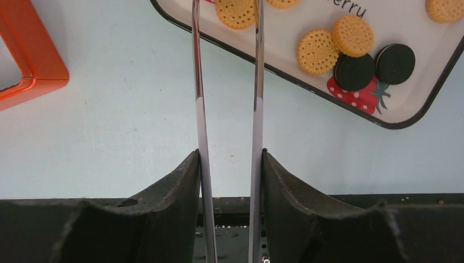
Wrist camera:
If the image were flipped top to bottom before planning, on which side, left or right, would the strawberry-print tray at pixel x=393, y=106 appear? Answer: Right
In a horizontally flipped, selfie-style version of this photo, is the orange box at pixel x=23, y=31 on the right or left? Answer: Right
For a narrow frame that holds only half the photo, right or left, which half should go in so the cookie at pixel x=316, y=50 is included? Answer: Right
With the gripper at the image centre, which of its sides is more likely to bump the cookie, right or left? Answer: Right
